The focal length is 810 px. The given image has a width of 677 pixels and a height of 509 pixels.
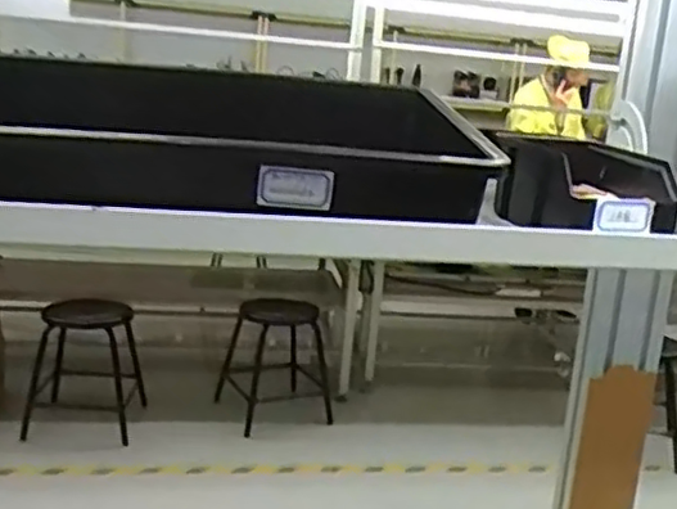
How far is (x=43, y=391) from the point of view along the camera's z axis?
8.615 ft

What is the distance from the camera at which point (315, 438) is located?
2792 millimetres

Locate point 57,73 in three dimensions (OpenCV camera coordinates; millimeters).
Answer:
(-252, -162, 740)

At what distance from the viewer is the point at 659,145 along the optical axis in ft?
2.716

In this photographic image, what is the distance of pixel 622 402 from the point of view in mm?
887

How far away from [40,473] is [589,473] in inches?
81.34

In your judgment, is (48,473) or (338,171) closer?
(338,171)

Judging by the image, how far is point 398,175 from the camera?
603 mm

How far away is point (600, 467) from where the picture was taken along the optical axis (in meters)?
0.908

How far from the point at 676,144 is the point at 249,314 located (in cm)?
219.3

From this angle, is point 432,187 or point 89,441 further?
point 89,441

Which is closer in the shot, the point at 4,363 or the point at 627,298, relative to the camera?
the point at 627,298

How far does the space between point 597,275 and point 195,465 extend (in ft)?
6.623

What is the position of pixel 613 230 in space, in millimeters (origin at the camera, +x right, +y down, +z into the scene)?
(224, -19, 657)

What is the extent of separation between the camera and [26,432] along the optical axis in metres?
2.600

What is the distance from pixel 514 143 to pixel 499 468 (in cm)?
215.2

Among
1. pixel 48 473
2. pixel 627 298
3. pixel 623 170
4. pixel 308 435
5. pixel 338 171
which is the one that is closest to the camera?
pixel 338 171

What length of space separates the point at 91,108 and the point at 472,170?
0.444 meters

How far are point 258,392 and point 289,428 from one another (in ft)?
0.579

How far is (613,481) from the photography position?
91.1 centimetres

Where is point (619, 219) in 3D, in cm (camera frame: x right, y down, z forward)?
(22.8, -2.9, 65.3)

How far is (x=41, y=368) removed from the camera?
264.1 cm

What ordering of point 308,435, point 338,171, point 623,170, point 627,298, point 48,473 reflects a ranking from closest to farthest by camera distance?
point 338,171 < point 623,170 < point 627,298 < point 48,473 < point 308,435
